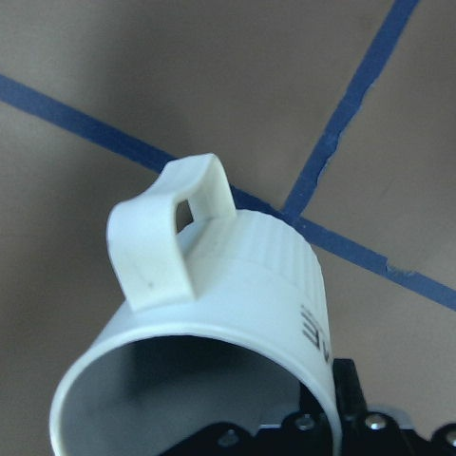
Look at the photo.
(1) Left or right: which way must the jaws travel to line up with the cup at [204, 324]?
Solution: left
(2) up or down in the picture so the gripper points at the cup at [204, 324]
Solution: up
